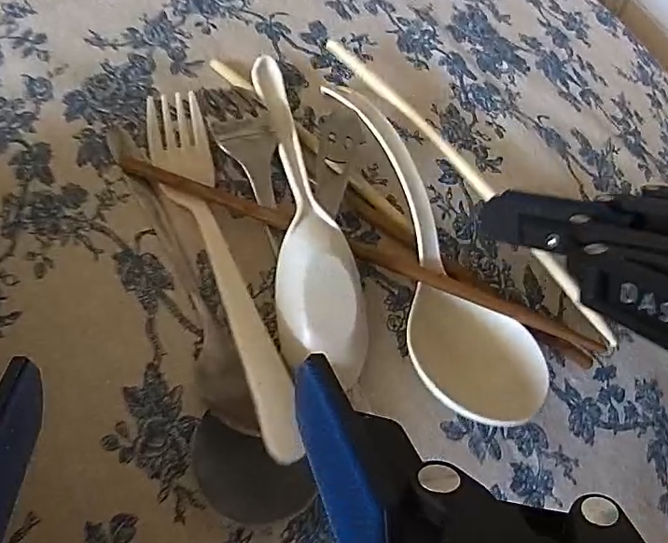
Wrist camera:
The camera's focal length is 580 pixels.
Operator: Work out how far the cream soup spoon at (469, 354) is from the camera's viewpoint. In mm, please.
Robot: About 202 millimeters from the camera.
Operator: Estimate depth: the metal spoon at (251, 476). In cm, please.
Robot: 16.5 centimeters, roughly.
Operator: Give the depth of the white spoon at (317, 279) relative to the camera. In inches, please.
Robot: Maybe 7.5 inches.
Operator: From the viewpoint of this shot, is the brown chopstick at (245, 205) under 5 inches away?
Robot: no
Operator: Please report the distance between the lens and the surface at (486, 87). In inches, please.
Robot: Roughly 12.1 inches from the viewpoint.
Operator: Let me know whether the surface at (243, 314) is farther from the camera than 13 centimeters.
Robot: yes
